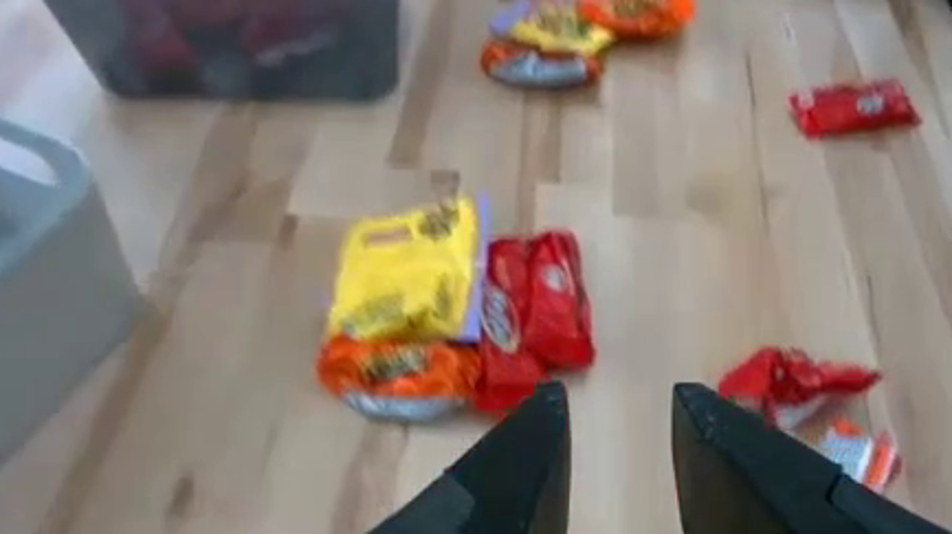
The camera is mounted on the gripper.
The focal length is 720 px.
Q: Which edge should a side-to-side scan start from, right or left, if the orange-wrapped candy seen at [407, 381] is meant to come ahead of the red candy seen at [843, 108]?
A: left
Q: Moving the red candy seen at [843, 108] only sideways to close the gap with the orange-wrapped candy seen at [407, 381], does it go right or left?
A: left
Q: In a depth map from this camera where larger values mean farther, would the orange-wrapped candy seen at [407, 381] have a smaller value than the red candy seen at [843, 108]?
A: yes
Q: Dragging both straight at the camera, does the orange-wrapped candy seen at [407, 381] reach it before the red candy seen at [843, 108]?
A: yes
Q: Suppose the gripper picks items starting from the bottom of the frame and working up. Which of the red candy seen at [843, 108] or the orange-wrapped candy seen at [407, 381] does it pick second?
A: the red candy
